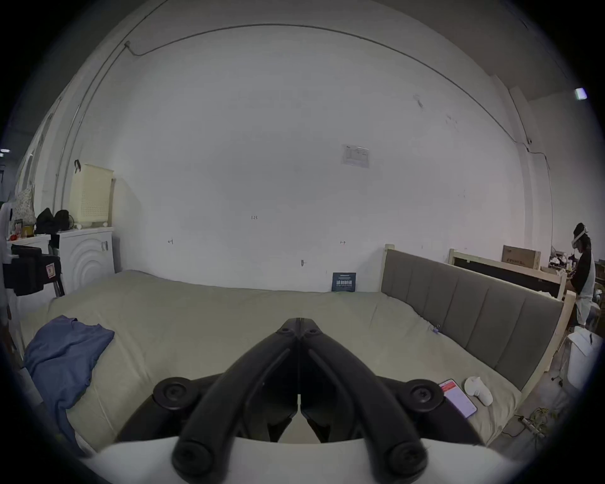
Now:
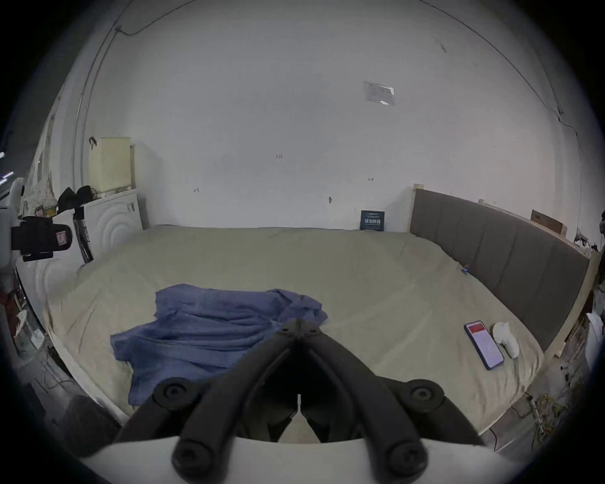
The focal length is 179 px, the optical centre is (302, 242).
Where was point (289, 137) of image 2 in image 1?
[265, 198]
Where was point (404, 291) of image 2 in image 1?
[375, 361]
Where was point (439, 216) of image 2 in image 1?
[410, 277]
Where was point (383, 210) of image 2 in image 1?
[354, 271]
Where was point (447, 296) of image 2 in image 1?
[418, 361]
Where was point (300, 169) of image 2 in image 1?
[274, 231]
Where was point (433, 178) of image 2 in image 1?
[404, 236]
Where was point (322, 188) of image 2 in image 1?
[295, 251]
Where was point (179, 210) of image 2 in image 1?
[152, 258]
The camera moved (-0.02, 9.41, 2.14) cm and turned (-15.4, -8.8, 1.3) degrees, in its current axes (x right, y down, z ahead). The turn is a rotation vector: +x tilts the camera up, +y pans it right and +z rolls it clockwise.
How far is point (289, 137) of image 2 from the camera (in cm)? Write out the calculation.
In image 1: (265, 198)
Lens distortion: too large to triangulate
Depth ≈ 102.1 cm
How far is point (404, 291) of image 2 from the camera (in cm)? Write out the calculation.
In image 1: (375, 361)
Lens distortion: too large to triangulate
Depth ≈ 49.5 cm
